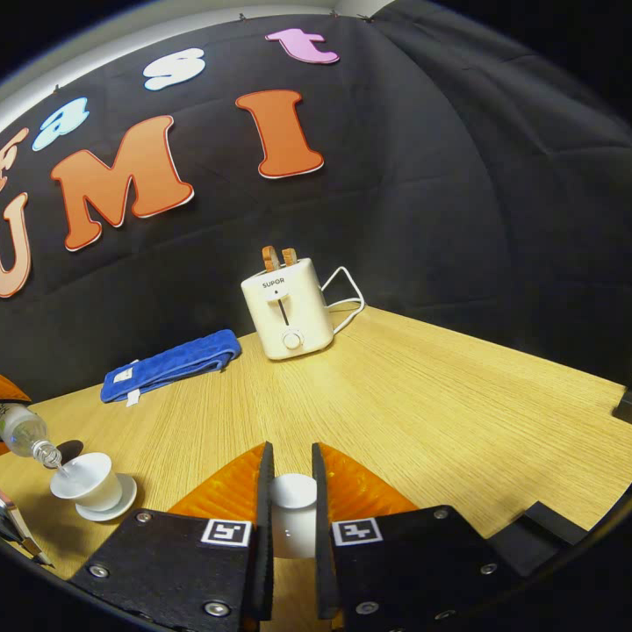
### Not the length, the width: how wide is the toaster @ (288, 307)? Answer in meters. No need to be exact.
0.12 meters

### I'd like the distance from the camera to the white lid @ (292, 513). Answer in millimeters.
79 millimeters

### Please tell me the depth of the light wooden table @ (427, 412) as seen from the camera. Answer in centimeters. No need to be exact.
21 centimeters

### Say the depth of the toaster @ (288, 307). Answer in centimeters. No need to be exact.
44 centimeters

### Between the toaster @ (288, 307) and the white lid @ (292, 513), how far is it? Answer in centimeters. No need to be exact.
38 centimeters

